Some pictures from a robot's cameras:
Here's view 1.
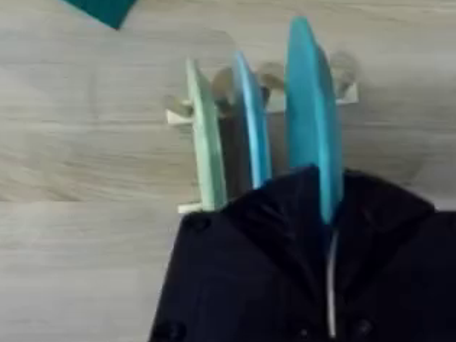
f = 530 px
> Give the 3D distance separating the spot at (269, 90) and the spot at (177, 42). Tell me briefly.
They're about 74 mm apart.
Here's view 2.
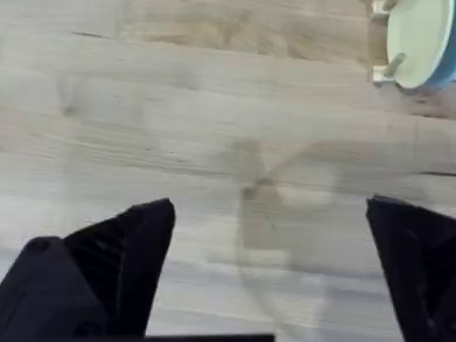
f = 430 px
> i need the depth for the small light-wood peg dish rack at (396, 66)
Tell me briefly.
About 392 mm.
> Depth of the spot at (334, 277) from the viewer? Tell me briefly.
About 444 mm.
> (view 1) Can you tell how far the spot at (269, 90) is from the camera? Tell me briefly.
349 mm from the camera.
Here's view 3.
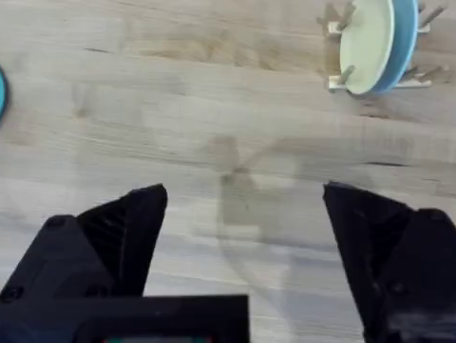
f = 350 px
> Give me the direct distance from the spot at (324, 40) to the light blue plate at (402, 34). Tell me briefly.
Estimated: 126 mm.
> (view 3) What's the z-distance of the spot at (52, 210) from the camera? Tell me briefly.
Maybe 472 mm.
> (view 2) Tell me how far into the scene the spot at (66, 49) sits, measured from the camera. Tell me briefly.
Looks like 478 mm.
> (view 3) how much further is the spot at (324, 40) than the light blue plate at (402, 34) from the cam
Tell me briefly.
112 mm farther.
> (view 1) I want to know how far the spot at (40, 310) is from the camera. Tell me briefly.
Roughly 377 mm.
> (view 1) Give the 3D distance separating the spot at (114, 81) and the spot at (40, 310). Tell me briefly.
That's roughly 157 mm.
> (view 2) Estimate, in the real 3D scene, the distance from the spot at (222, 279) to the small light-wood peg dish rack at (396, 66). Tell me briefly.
I'd say 279 mm.
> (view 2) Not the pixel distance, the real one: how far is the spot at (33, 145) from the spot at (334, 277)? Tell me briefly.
That's roughly 354 mm.
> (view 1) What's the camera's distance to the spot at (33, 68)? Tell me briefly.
Maybe 378 mm.
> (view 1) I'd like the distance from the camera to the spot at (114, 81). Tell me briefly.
I'd say 373 mm.
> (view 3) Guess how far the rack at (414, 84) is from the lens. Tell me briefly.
It's about 421 mm away.
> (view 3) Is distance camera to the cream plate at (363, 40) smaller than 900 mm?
yes
